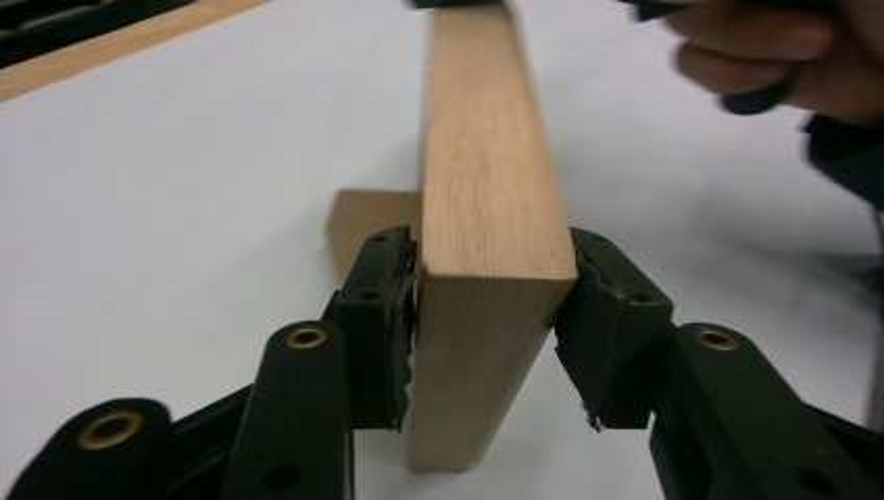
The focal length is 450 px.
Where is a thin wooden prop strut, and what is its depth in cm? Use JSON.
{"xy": [499, 271], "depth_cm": 7.1}
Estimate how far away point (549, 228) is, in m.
0.078
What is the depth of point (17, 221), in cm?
24.0
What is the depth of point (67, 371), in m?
0.188
